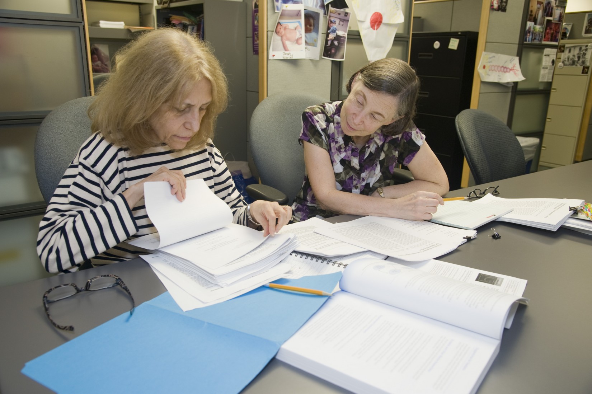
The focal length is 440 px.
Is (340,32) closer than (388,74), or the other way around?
(388,74)

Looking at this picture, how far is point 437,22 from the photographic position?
12.0 ft

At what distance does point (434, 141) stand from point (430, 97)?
34 cm

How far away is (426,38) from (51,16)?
262 centimetres

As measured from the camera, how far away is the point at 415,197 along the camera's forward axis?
1.20m

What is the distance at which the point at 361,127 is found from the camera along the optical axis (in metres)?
1.35

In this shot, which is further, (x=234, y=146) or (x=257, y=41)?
(x=234, y=146)

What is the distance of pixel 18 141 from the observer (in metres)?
1.88

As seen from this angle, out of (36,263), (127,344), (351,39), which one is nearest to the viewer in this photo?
(127,344)

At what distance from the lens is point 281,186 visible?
5.10ft

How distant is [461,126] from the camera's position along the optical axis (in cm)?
178

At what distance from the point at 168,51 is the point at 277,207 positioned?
435 mm

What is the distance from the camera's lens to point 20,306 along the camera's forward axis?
29.0 inches

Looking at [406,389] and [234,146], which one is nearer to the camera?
[406,389]

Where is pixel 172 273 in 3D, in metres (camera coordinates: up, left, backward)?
(-0.15, 0.24, -0.85)

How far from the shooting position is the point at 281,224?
1.03 meters

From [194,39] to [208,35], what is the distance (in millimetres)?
2024

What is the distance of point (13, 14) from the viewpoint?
1685 millimetres

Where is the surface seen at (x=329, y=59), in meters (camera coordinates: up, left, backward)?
(0.77, -0.18, -2.43)

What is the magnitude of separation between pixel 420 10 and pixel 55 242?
11.9 ft

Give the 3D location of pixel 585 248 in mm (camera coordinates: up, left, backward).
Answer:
(-122, -691, -1049)

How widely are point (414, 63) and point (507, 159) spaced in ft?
5.91

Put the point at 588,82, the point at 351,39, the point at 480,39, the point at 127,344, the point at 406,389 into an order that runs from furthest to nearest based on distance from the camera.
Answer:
the point at 588,82 → the point at 480,39 → the point at 351,39 → the point at 127,344 → the point at 406,389
